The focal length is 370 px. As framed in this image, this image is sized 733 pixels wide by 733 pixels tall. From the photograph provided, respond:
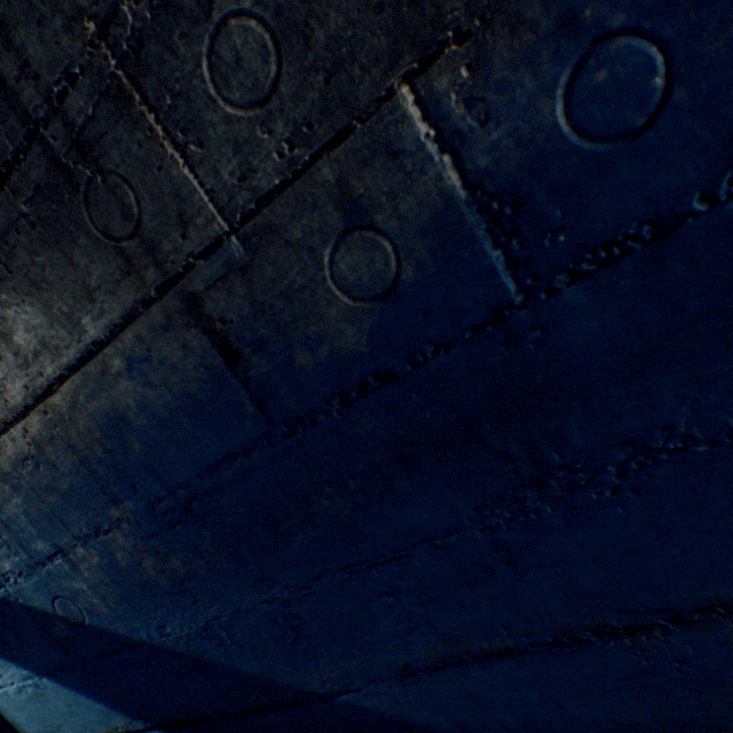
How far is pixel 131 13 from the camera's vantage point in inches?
20.9

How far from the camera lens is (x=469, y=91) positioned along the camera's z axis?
471 millimetres

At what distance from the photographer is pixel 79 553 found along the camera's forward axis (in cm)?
97

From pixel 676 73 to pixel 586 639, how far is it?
2.95 feet

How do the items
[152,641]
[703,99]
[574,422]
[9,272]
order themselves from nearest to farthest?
[703,99] → [574,422] → [9,272] → [152,641]

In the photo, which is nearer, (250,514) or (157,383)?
(157,383)

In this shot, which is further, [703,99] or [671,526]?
[671,526]

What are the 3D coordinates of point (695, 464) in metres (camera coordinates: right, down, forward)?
(0.50, 0.15, 0.55)

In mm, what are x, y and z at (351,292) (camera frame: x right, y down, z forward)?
(-25, -118, 588)

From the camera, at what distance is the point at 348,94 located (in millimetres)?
502

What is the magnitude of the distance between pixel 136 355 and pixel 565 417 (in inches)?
30.9

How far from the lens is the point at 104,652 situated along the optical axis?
110 centimetres

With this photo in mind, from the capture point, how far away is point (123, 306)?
0.69 metres

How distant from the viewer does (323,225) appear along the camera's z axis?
0.56 meters

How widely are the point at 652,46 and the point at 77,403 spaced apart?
1.13m

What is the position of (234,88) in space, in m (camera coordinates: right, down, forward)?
(-0.19, -0.40, 0.53)

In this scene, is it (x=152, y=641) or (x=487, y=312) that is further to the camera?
(x=152, y=641)

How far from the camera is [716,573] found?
0.60 m

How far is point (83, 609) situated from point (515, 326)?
1382mm

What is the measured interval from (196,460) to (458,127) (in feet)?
2.51

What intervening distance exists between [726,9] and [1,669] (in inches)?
94.2

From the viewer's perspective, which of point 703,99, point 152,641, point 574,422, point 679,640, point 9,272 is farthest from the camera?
point 152,641

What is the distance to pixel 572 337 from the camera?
0.53 meters
